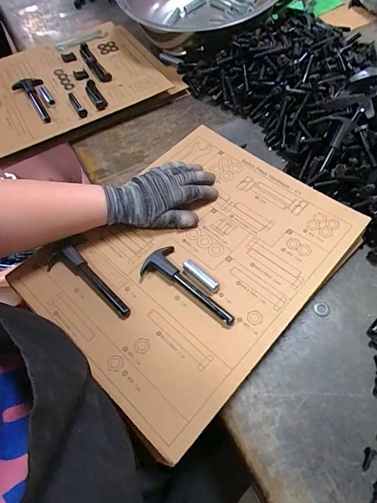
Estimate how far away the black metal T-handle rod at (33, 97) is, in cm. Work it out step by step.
Opposite edges: (14, 83), (51, 121)
True span ≈ 9.5 cm
Span in pixels = √((51 - 14)² + (121 - 83)²) = 53 px
Focal length ≈ 340 px
Depth = focal length × true span / span in pixels = 340 × 9.5 / 53 = 60.9 cm
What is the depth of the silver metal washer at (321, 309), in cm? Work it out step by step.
Opposite edges: (313, 309), (330, 309)
True span ≈ 2.2 cm
Span in pixels = 330 - 313 = 17 px
Depth = focal length × true span / span in pixels = 340 × 2.2 / 17 = 44.0 cm
